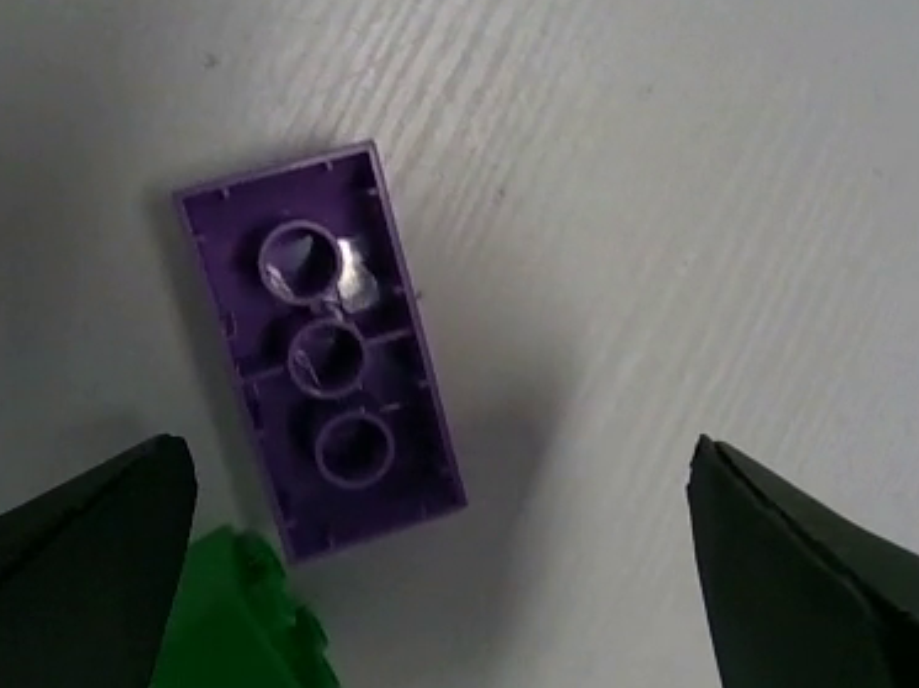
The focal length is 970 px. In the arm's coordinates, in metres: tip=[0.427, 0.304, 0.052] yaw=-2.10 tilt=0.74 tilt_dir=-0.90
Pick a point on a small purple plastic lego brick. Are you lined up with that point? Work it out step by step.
Small purple plastic lego brick: at (319, 353)
Spot straight below the gripper: (413, 434)
Offset right in the picture: about -0.015 m
Offset up in the picture: about 0.014 m
Picture right, in the arm's axes = (cos(yaw), sin(yaw)) = (cos(-2.10), sin(-2.10)) = (-0.505, -0.863)
Picture up, in the arm's axes = (-sin(yaw), cos(yaw)) = (0.863, -0.505)
Move = offset right * picture right + offset up * picture up = -0.015 * (-0.505, -0.863) + 0.014 * (0.863, -0.505) = (0.020, 0.006) m
Target = tip + move = (0.427, 0.304) + (0.020, 0.006) = (0.447, 0.310) m
Distance to move = sqrt(0.020^2 + 0.006^2) = 0.021 m
Lined up (within 0.02 m)? 0.021 >= 0.02, so no
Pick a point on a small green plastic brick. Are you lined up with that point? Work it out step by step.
Small green plastic brick: at (252, 686)
Spot straight below the gripper: (413, 434)
Offset right in the picture: about -0.029 m
Offset up in the picture: about -0.036 m
Picture right, in the arm's axes = (cos(yaw), sin(yaw)) = (cos(-2.10), sin(-2.10)) = (-0.505, -0.863)
Picture up, in the arm's axes = (-sin(yaw), cos(yaw)) = (0.863, -0.505)
Move = offset right * picture right + offset up * picture up = -0.029 * (-0.505, -0.863) + (-0.036) * (0.863, -0.505) = (-0.016, 0.043) m
Target = tip + move = (0.427, 0.304) + (-0.016, 0.043) = (0.411, 0.347) m
Distance to move = sqrt((-0.016)^2 + 0.043^2) = 0.046 m
Lined up (within 0.02 m)? 0.046 >= 0.02, so no
